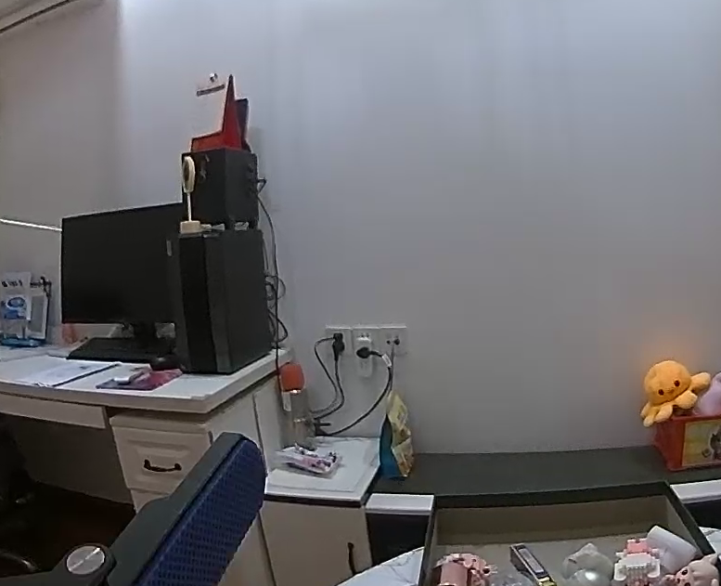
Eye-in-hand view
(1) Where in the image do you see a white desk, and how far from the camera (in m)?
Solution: [207, 389], 1.3 m
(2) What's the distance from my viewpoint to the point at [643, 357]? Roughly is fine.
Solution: Around 1.5 m
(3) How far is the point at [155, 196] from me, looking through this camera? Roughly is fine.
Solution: Around 1.8 m
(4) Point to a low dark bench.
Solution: [556, 469]
